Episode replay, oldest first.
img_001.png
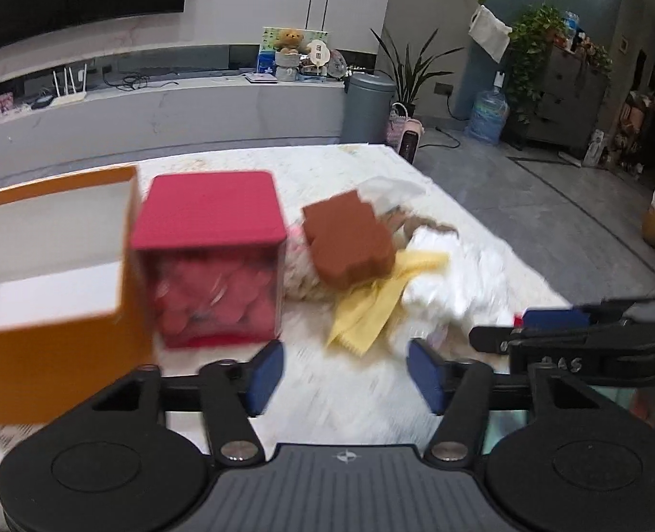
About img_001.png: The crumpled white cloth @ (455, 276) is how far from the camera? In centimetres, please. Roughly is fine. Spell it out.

Thirty-three centimetres.

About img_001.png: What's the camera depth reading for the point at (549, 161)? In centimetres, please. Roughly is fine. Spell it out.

Two hundred forty-one centimetres.

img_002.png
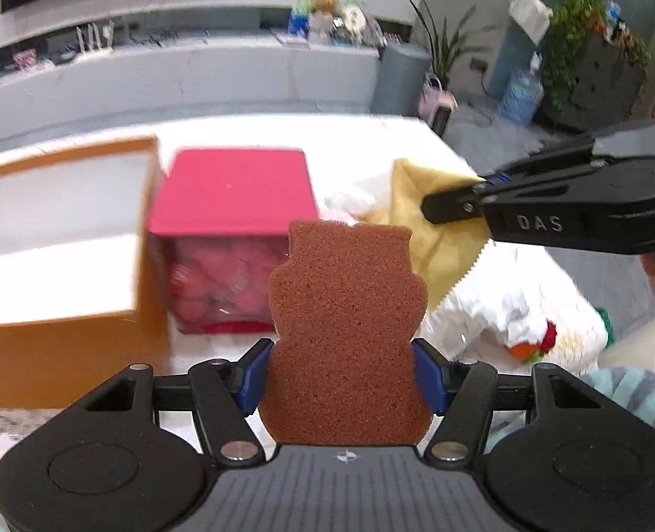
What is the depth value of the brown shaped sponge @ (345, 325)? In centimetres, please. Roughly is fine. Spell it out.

Thirteen centimetres.

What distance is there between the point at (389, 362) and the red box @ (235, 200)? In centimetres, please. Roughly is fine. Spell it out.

Seventeen centimetres.

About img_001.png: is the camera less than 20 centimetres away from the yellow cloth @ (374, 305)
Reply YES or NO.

NO.

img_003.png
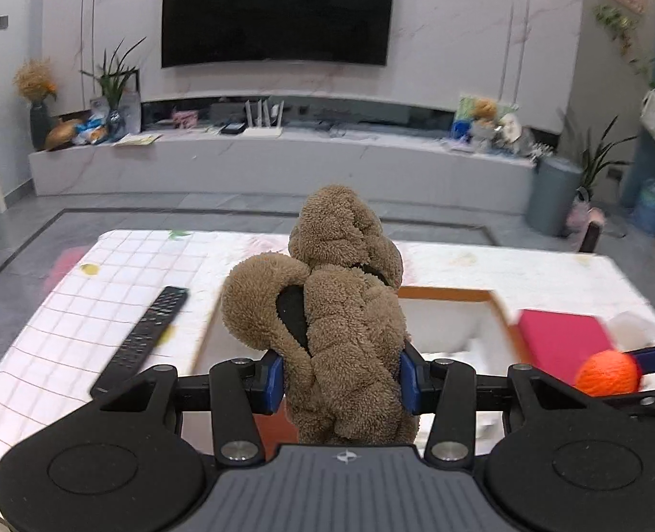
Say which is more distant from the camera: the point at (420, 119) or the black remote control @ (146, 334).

The point at (420, 119).

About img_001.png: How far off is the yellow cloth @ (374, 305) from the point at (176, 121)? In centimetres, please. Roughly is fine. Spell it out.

One hundred sixty-one centimetres.

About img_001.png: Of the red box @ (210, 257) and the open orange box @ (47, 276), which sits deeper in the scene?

The open orange box.

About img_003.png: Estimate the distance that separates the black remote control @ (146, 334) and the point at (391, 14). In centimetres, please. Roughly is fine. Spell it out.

One hundred eighty-one centimetres.

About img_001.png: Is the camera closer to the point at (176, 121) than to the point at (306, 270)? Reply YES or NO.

NO.

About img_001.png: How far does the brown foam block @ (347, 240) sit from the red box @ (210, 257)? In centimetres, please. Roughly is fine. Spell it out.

Fourteen centimetres.

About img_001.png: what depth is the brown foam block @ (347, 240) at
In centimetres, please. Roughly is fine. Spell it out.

Thirty-four centimetres.

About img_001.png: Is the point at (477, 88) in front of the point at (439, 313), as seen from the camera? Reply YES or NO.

NO.

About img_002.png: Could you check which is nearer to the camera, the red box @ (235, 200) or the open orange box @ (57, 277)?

The red box.

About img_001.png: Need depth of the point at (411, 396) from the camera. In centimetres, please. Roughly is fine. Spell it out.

Thirty centimetres.

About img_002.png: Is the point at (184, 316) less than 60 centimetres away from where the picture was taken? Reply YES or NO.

YES.

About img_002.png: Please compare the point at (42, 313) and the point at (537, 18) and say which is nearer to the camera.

The point at (42, 313).

